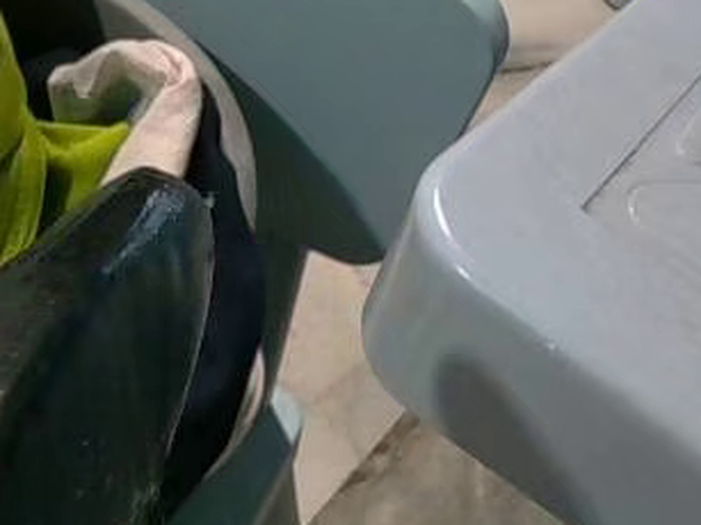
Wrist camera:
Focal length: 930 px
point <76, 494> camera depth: 0.07 m
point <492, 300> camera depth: 0.15 m
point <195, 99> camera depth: 0.37 m
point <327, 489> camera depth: 0.96 m
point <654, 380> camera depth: 0.14 m
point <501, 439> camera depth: 0.16 m
